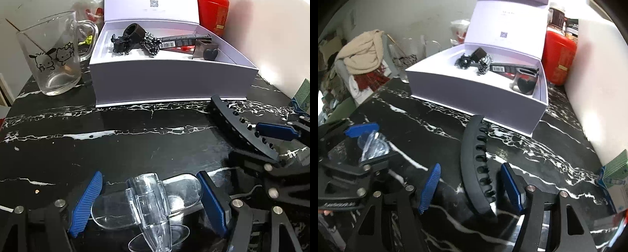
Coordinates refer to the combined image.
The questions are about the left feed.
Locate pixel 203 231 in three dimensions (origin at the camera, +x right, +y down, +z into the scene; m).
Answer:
(0.041, 0.085, 0.100)

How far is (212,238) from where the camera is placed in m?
0.095

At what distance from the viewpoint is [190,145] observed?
6.04 inches

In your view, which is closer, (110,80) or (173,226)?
(173,226)

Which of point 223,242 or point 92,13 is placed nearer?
point 223,242

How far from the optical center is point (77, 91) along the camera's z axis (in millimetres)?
196

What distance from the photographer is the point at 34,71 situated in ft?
0.479

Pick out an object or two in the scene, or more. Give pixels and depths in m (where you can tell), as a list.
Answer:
- clear hair clip (150, 209)
- black marble table (123, 142): 0.149 m

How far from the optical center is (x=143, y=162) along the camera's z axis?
137 mm

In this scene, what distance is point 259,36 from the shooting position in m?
0.247

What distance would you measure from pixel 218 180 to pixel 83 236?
0.128m

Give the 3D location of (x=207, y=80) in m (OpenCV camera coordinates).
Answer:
(0.065, -0.057, 0.178)

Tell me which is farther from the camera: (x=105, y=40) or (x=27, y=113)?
(x=105, y=40)

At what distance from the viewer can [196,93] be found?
194 millimetres

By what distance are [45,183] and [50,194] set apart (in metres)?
0.014

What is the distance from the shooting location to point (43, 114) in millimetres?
164

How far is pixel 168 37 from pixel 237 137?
0.243 m

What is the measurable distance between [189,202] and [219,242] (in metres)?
0.055
